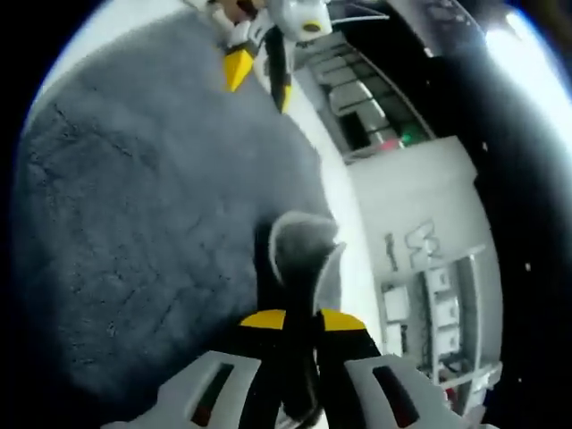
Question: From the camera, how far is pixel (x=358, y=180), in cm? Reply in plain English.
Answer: Pixel (x=358, y=180) is at a depth of 245.0 centimeters.

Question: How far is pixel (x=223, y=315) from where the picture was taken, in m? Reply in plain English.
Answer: The distance between the lens and pixel (x=223, y=315) is 0.090 meters.

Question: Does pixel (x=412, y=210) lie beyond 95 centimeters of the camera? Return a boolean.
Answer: true

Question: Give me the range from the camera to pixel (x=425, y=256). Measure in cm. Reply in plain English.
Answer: From the viewpoint of this photo, pixel (x=425, y=256) is 202.5 centimeters away.

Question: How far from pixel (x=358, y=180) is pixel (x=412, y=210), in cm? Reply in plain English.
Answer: Pixel (x=412, y=210) and pixel (x=358, y=180) sit about 83.5 centimeters from each other.

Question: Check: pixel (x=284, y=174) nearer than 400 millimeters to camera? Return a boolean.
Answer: true

